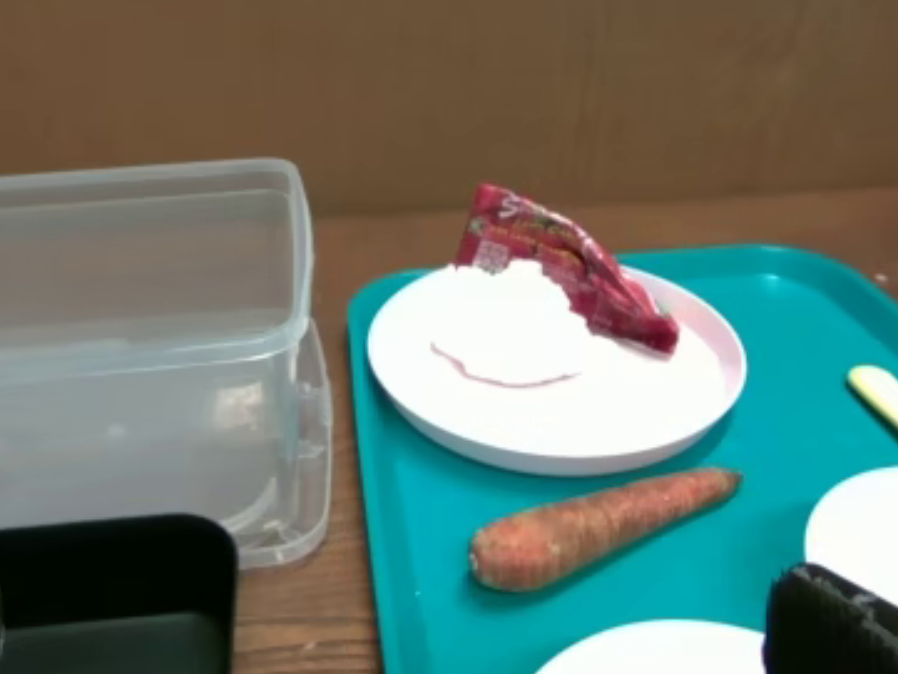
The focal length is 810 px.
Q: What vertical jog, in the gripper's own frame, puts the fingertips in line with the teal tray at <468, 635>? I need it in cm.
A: Down 15.4 cm.
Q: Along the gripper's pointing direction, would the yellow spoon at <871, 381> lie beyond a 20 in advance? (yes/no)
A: No.
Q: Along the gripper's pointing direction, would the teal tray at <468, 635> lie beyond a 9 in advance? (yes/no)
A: No.
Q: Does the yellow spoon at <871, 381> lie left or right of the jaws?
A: Right.
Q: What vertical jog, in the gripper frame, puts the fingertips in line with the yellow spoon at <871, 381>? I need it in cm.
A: Down 12.8 cm.
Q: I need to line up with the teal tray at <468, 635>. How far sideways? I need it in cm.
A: Right 3.0 cm.
